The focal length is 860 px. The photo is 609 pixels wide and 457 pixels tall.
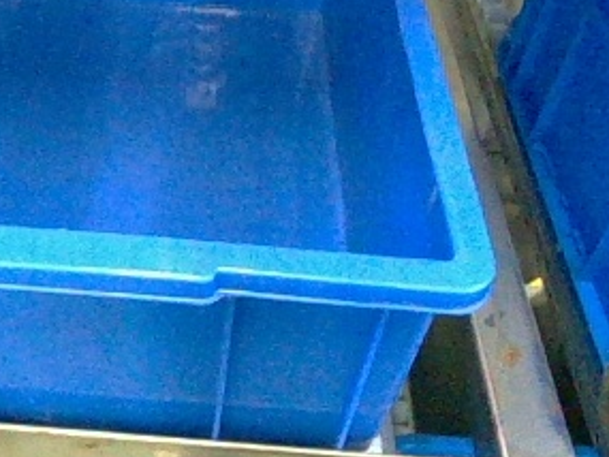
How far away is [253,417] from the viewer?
0.452m

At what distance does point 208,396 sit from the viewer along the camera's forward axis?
0.433m

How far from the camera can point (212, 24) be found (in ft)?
2.564

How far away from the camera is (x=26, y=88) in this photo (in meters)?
0.676

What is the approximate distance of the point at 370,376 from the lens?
427 mm

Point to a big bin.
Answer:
(110, 263)

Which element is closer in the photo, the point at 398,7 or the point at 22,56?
the point at 398,7

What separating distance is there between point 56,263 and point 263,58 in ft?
1.501

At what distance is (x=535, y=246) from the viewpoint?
59.2cm

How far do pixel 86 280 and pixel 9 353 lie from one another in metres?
0.107

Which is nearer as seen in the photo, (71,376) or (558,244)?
(71,376)

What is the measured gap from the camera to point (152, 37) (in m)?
0.756

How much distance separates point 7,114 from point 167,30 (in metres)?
0.185

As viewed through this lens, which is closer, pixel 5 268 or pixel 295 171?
pixel 5 268

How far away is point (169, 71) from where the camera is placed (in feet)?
2.349

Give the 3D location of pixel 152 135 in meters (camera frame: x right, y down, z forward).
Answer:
(-0.118, -0.072, 0.651)

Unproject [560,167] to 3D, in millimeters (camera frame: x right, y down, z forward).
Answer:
(175, -43, 624)

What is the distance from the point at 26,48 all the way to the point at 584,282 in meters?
0.483
